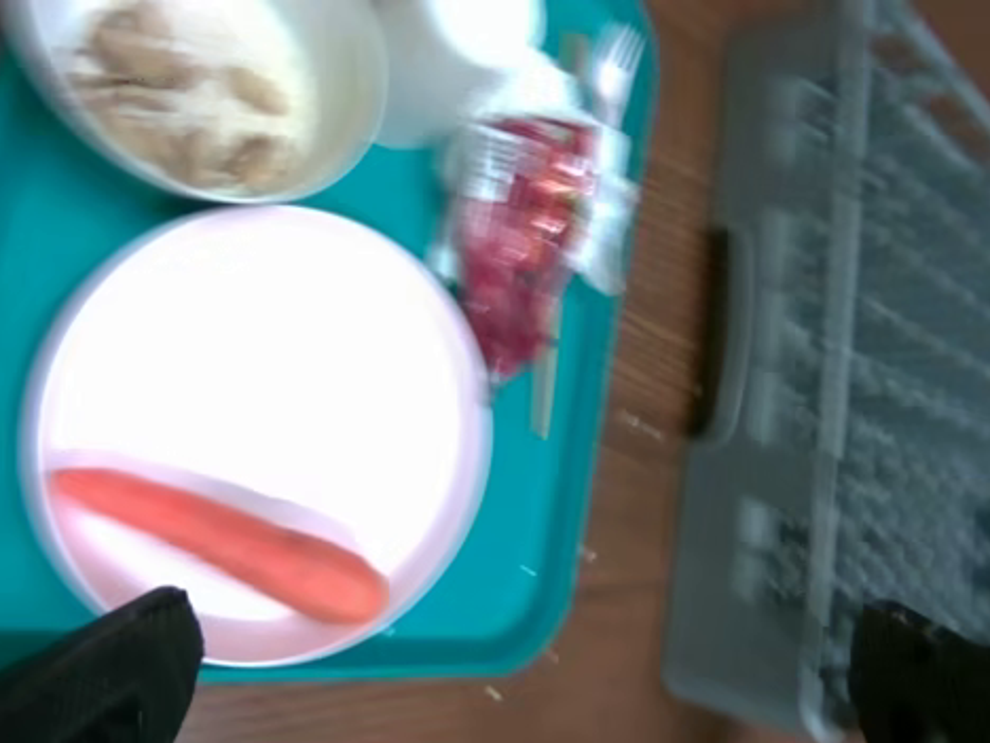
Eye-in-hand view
Operator: Imagine arms parked at each side of the frame. Which arm, right or left, would need to stretch more to reach the carrot?
Robot: Right
Operator: Rotate the picture 90 degrees clockwise: which edge, top or bottom, is the carrot now closer to?
Robot: Top
